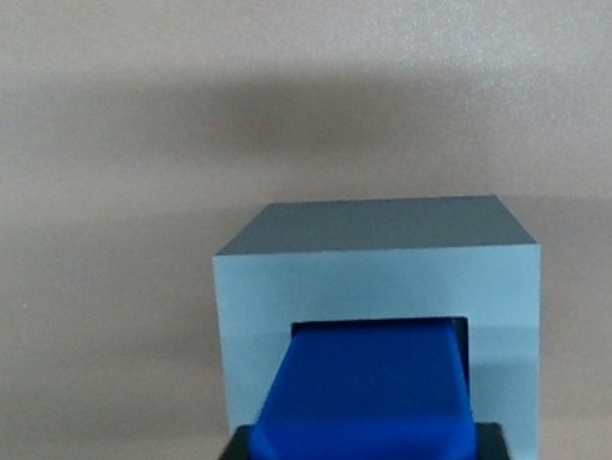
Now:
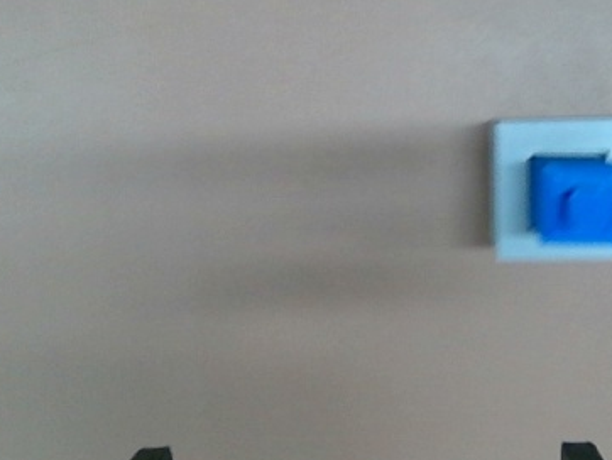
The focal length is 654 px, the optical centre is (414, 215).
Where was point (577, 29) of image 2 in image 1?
[409, 39]
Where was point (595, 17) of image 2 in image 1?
[444, 16]
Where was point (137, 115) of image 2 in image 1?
out of view
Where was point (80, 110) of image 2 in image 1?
out of view
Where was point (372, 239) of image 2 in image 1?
[44, 436]
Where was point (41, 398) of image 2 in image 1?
out of view
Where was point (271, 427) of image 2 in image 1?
out of view
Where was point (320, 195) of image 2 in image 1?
out of view
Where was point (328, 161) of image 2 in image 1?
out of view
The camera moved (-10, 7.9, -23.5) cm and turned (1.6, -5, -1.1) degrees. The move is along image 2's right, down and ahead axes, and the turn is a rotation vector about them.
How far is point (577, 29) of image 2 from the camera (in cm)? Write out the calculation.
Same point in image 1: (409, 39)
Lens distortion: small
Without the rotation = (409, 39) rotated by (-1.6, 5, 1.1) degrees = (469, 58)
Parallax in x = 469 - 577 = -108 px
Pixels from centre = 469 - 414 = 55 px
Depth = (focal length * move right - pixels from centre * move ahead) / parallax = (654 * (-10) - 55 * (-23.5)) / (-108) = (-6540 - (-1292.5)) / (-108) = -5247.5 / (-108) = 48.6 cm
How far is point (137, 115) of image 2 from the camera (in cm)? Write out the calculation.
Same point in image 1: out of view, so can't triangulate
Depth ≈ 50.9 cm
